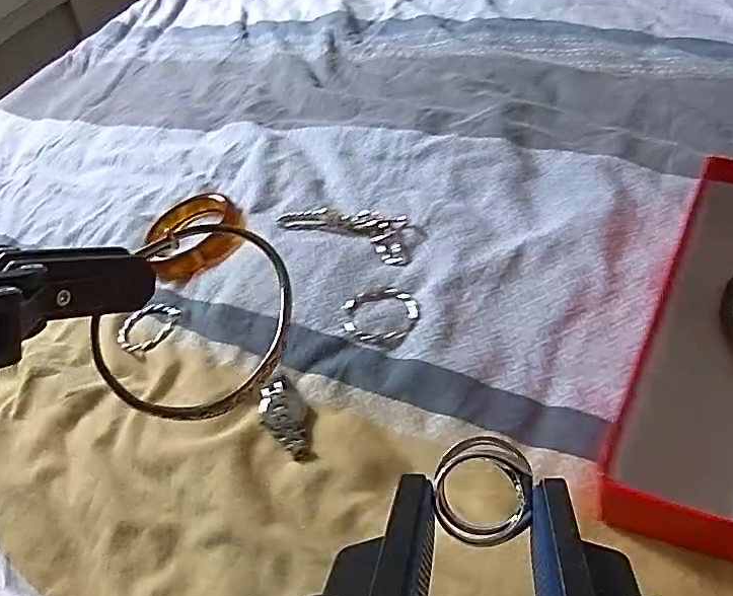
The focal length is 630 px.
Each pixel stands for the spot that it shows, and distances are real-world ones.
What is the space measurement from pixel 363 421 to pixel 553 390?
0.287 ft

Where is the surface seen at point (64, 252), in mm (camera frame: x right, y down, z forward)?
(-98, -15, 185)

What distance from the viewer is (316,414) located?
0.293m

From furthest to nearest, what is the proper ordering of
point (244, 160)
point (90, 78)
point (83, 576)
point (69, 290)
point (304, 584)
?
point (90, 78) → point (244, 160) → point (83, 576) → point (304, 584) → point (69, 290)

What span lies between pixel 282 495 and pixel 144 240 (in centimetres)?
25.5

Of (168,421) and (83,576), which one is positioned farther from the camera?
(168,421)

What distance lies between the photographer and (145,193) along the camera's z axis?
0.498 m

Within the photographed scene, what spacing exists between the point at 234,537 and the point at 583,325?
188mm

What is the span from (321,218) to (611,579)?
1.109ft

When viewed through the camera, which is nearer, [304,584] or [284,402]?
[304,584]

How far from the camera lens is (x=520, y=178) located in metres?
0.377

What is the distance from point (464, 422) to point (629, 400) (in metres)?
0.078

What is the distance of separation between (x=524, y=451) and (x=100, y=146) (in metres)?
0.551

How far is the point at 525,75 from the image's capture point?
484 mm

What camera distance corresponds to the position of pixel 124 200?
497 mm

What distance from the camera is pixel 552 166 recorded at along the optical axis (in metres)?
0.377

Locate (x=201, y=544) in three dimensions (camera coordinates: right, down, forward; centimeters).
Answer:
(-7.6, 10.5, 25.3)

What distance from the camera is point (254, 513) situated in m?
0.257

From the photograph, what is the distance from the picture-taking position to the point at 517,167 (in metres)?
0.383

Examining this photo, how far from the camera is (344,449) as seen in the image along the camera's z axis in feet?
0.903

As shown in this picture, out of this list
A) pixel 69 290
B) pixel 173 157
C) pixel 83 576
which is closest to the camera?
pixel 69 290

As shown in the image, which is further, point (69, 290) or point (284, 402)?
point (284, 402)

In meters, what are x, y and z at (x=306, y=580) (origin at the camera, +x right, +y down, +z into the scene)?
(-0.027, 0.109, 0.227)
